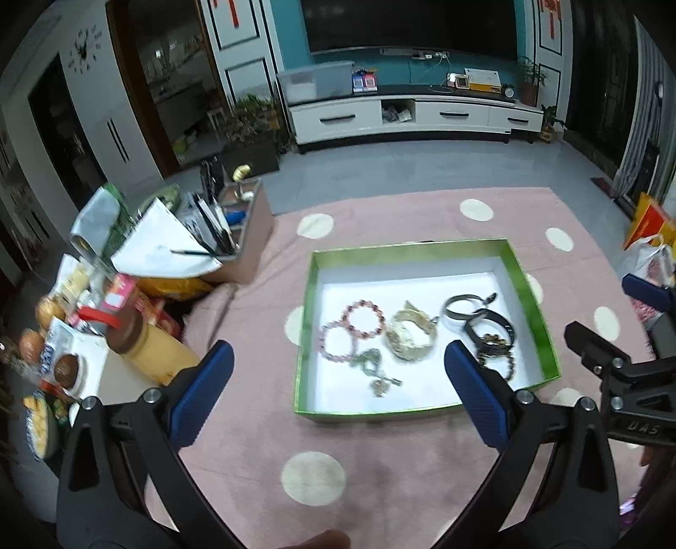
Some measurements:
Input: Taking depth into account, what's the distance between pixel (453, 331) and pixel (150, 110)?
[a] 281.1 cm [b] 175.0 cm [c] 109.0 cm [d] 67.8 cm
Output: a
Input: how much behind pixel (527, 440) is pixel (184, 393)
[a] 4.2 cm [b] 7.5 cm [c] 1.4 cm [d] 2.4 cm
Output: d
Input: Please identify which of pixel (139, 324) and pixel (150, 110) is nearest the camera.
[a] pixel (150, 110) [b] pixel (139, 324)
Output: b
